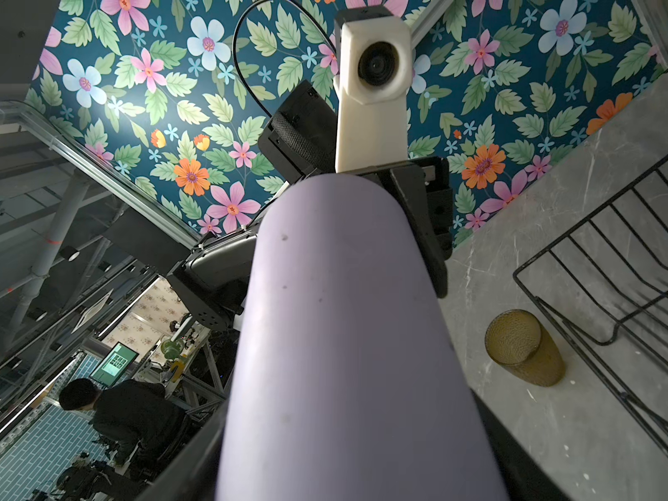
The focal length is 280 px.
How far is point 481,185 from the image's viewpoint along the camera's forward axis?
66.2 centimetres

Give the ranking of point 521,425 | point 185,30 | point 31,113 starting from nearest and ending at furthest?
1. point 521,425
2. point 185,30
3. point 31,113

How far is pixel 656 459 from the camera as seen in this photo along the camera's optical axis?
25.4 cm

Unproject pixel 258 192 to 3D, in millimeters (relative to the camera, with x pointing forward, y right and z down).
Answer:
(736, -193, -143)

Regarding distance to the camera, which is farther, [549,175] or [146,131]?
[146,131]

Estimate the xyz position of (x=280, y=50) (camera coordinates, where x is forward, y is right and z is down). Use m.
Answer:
(0.583, -0.111, -0.391)

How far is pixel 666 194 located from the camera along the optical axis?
0.374 m

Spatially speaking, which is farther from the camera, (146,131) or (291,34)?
(146,131)

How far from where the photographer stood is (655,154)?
41.8cm

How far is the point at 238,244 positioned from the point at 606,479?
1.493ft

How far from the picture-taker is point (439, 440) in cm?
6.1

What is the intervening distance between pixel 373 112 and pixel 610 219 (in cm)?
48.8

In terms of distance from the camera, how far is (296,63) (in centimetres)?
59.1

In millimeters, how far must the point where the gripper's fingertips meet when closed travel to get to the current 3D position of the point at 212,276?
359

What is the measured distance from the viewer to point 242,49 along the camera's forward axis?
59.2cm

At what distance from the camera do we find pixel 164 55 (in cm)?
61.9

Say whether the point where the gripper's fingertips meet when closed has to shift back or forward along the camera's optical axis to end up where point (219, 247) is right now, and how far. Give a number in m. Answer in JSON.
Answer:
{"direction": "forward", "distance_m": 0.282}

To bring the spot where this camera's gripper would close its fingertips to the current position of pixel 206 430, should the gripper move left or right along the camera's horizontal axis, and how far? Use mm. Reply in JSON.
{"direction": "left", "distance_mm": 40}

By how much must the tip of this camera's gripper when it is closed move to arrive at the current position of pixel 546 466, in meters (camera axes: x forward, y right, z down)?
(0.218, 0.237, 0.182)

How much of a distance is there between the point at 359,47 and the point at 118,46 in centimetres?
76.0

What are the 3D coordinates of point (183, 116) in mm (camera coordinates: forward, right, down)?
(673, -355, -297)

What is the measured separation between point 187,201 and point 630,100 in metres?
1.049

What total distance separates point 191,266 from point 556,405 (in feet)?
1.668

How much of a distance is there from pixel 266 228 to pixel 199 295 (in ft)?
1.181

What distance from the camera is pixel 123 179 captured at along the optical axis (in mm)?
763

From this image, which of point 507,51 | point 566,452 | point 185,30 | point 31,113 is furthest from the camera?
point 31,113

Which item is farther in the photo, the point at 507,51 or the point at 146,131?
the point at 146,131
